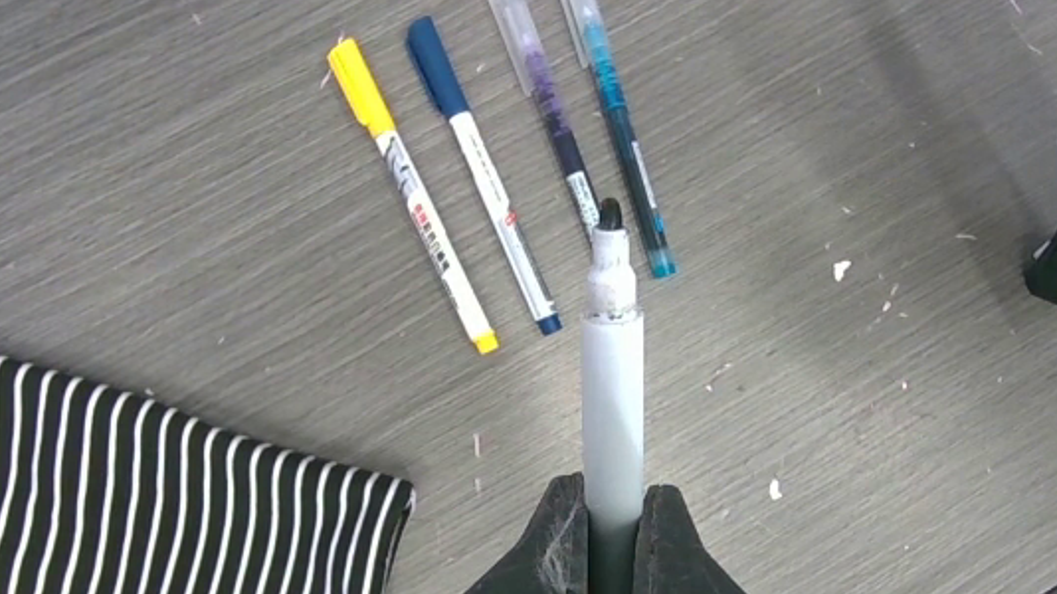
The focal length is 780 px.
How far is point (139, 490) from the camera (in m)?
0.315
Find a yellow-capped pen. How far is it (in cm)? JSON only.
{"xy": [414, 202], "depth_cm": 32.3}
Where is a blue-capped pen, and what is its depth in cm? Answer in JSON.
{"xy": [481, 185], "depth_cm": 32.6}
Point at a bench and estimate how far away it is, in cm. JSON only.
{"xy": [873, 123], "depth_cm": 35.7}
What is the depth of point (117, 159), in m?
0.315
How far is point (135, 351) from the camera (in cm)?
32.1
